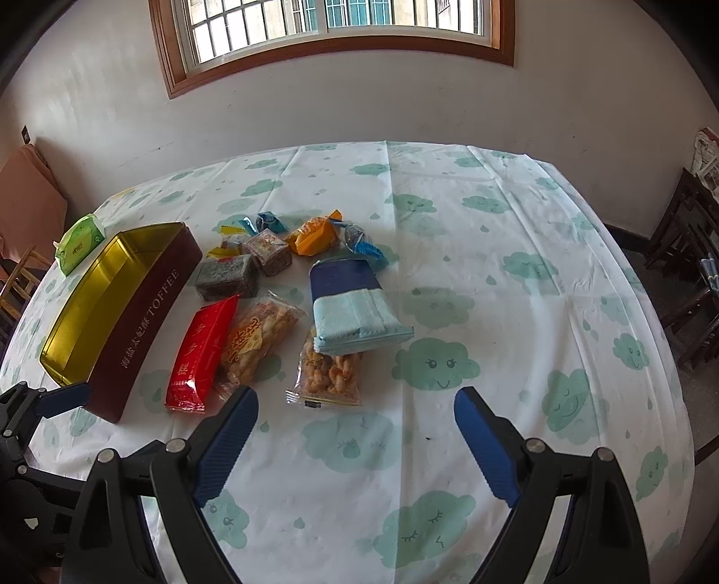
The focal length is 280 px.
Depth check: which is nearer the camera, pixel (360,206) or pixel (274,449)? Pixel (274,449).
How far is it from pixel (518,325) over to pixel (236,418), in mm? Approximately 226 millimetres.
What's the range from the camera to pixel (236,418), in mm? Approximately 90 millimetres.
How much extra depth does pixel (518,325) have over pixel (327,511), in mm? Approximately 71 millimetres.
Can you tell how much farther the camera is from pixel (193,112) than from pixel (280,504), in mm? Approximately 748 millimetres.
